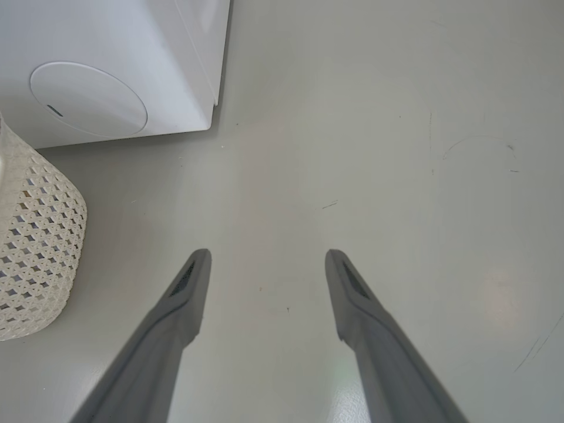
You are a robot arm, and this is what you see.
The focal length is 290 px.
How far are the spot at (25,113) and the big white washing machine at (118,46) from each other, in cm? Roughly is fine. 16
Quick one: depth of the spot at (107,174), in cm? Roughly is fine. 33
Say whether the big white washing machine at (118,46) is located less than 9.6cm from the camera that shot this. No
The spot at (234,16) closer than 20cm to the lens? No
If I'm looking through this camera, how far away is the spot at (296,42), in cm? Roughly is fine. 38
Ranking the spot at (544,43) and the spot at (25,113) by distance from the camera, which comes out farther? spot at (544,43)
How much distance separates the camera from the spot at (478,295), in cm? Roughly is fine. 25
